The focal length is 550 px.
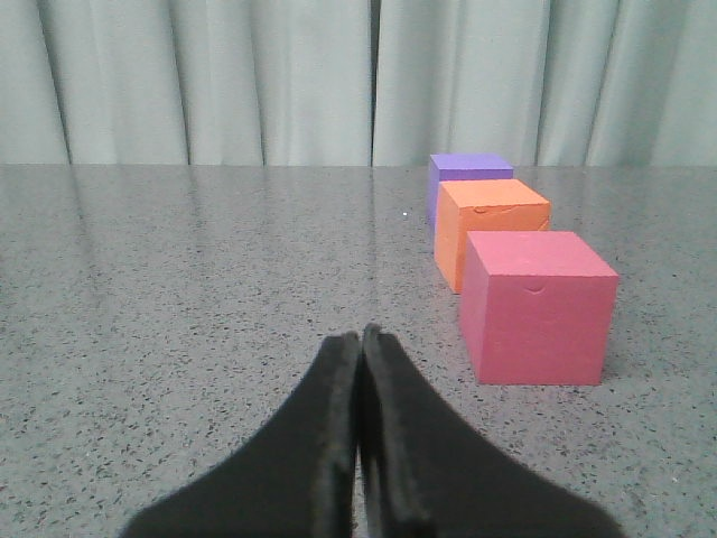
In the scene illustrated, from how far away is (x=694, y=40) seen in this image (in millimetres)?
675

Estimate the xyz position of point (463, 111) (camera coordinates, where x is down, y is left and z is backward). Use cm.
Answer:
(-16.8, -13.1, -69.7)

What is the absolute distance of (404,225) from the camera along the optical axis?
497mm

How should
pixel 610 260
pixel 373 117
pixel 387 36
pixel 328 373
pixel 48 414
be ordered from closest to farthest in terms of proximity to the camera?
1. pixel 328 373
2. pixel 48 414
3. pixel 610 260
4. pixel 387 36
5. pixel 373 117

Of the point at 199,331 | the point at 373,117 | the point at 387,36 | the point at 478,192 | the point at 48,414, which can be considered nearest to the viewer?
the point at 48,414

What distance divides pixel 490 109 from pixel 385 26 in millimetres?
163

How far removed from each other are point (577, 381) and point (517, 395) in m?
0.032

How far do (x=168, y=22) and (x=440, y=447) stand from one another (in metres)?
0.693

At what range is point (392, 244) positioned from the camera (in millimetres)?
452

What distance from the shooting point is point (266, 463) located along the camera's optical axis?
0.228 feet

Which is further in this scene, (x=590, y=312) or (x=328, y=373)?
(x=590, y=312)

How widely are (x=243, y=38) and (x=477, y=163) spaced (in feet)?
1.167

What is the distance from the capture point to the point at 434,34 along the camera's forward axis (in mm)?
670

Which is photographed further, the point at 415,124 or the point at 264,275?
the point at 415,124

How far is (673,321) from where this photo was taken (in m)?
0.331

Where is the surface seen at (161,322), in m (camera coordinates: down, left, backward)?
(0.047, 0.119, -0.332)

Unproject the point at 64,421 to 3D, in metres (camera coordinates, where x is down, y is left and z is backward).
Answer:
(0.080, 0.132, -0.248)

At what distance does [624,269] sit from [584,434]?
0.201 m

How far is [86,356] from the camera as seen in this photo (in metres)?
0.297

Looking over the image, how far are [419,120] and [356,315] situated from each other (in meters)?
0.429

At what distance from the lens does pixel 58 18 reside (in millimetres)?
653

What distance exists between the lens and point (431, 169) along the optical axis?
48.4 centimetres

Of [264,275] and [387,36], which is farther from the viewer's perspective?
[387,36]
